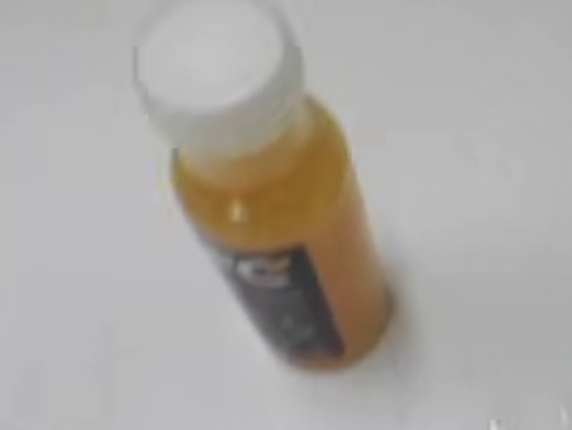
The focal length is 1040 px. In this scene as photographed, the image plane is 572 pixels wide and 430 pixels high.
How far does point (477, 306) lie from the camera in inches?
16.48

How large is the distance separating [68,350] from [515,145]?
21.2 cm

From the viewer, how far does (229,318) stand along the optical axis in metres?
0.436

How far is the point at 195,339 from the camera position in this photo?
43.4cm

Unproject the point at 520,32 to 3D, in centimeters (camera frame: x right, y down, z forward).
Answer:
(10.9, -8.5, 48.3)

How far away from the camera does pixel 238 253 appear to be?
306 mm

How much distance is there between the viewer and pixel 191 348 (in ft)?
1.418

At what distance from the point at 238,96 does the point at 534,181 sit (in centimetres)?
21.8

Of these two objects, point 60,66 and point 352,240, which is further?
point 60,66

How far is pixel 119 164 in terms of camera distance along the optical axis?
1.593 feet

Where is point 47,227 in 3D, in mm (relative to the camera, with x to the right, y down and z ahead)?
(-108, 6, 475)

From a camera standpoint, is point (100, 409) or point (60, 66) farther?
point (60, 66)

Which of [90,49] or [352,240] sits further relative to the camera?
[90,49]

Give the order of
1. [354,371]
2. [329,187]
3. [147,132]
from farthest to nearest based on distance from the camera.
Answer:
[147,132]
[354,371]
[329,187]

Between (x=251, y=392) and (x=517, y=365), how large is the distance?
107 mm

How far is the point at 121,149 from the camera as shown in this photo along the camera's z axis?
1.606 ft

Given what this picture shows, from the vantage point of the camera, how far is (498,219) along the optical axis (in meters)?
0.436

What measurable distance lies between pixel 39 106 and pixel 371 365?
0.700 ft

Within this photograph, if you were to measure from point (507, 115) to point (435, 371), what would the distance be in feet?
0.412

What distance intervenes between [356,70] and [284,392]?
0.527 ft

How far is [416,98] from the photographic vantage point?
47.5 cm

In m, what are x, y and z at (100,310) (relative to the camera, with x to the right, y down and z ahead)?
(-0.080, 0.041, 0.449)

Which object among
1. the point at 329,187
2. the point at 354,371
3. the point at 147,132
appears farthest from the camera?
the point at 147,132
